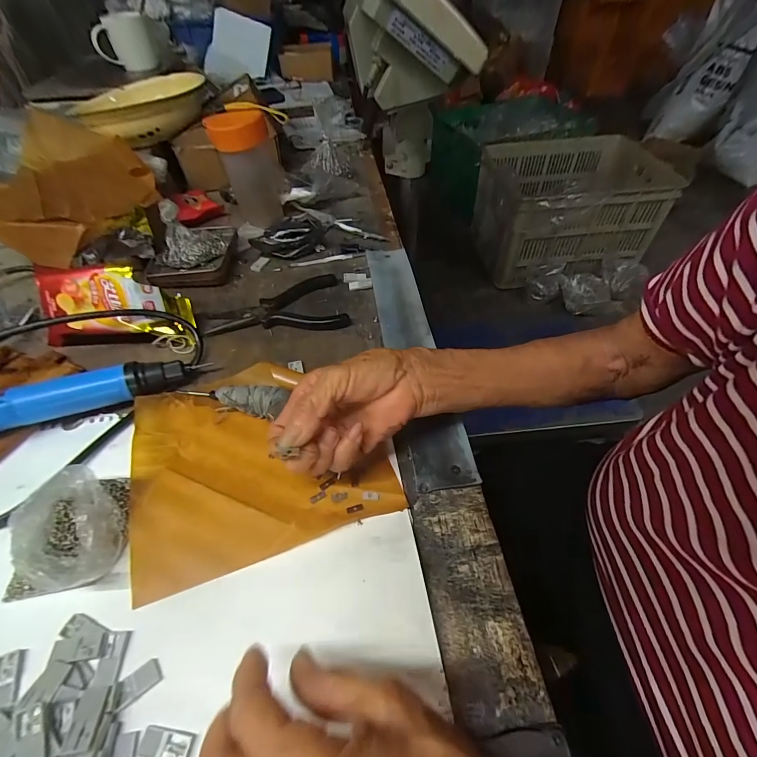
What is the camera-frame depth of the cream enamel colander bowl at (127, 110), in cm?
63.1
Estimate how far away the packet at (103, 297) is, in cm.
39.7
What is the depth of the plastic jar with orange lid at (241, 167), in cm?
53.4
